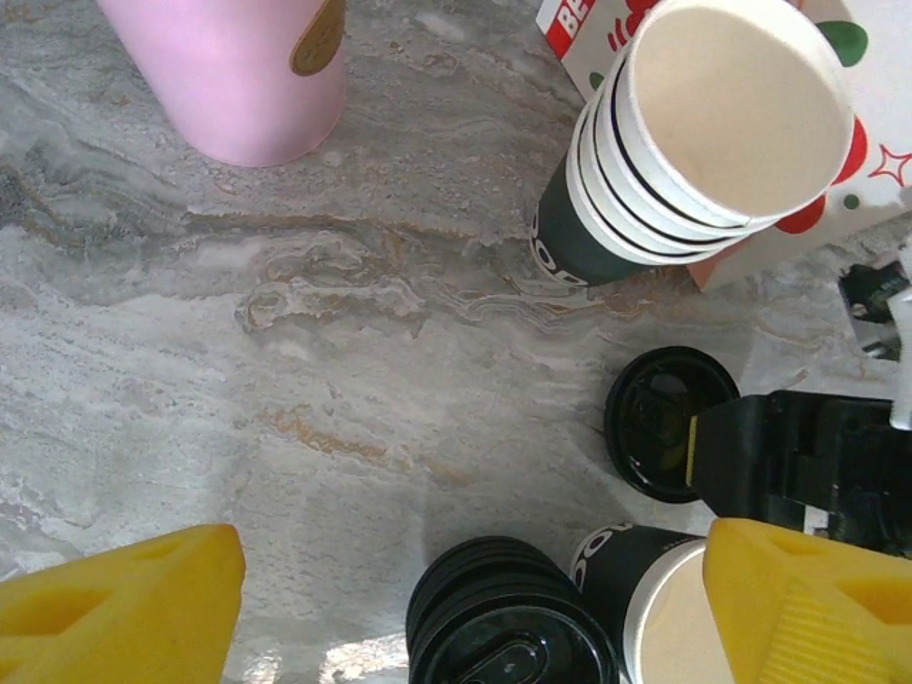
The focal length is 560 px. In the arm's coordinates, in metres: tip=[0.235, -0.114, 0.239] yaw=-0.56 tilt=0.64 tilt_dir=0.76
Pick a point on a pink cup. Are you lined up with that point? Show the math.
Pink cup: pixel (245, 74)
Where the gripper would land if lowered vertically: (396, 474)
Error right in the image ~ -0.073 m
Error up in the image ~ 0.174 m
Image right, in the arm's axes = (cos(yaw), sin(yaw)) = (cos(-0.56), sin(-0.56)) = (0.847, -0.531)
Image up, in the arm's axes = (-sin(yaw), cos(yaw)) = (0.531, 0.847)
Move = error right * image right + error up * image up = -0.073 * (0.847, -0.531) + 0.174 * (0.531, 0.847) = (0.031, 0.186) m
Goal = tip + move = (0.235, -0.114) + (0.031, 0.186) = (0.266, 0.072) m
Length of the move = sqrt(0.031**2 + 0.186**2) = 0.189 m
Lined up (within 0.02 m)? 0.189 >= 0.02, so no
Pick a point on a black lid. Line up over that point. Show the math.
Black lid: pixel (670, 384)
Where the gripper would land if lowered vertically: (396, 474)
Error right in the image ~ 0.164 m
Error up in the image ~ 0.052 m
Image right, in the arm's axes = (cos(yaw), sin(yaw)) = (cos(-0.56), sin(-0.56)) = (0.847, -0.531)
Image up, in the arm's axes = (-sin(yaw), cos(yaw)) = (0.531, 0.847)
Move = error right * image right + error up * image up = 0.164 * (0.847, -0.531) + 0.052 * (0.531, 0.847) = (0.167, -0.043) m
Goal = tip + move = (0.235, -0.114) + (0.167, -0.043) = (0.402, -0.157) m
Length of the move = sqrt(0.167**2 + (-0.043)**2) = 0.172 m
Lined up to begin with (within 0.02 m)? 0.172 >= 0.02, so no
